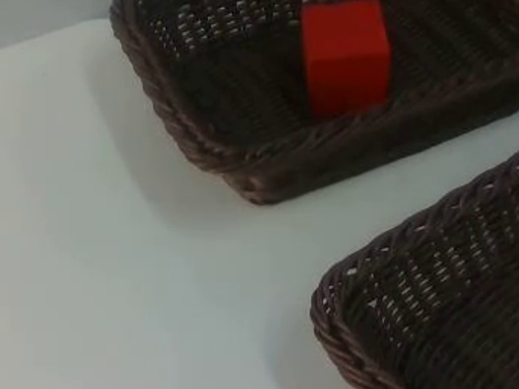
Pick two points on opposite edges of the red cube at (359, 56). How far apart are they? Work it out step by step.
Physical size ≈ 5.0 cm
Opposite edges: (306, 62), (389, 53)
Size in the image = √((389 - 306)² + (62 - 53)²) = 83 px
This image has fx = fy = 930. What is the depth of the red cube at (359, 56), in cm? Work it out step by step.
Distance from the camera = focal length × physical size / size in the image = 930 × 5.0 / 83 = 56.0 cm
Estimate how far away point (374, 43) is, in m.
0.56
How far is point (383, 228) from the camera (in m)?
0.56
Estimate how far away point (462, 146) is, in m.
0.60
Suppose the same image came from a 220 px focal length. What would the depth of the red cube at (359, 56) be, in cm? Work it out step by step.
Distance from the camera = focal length × physical size / size in the image = 220 × 5.0 / 83 = 13.3 cm
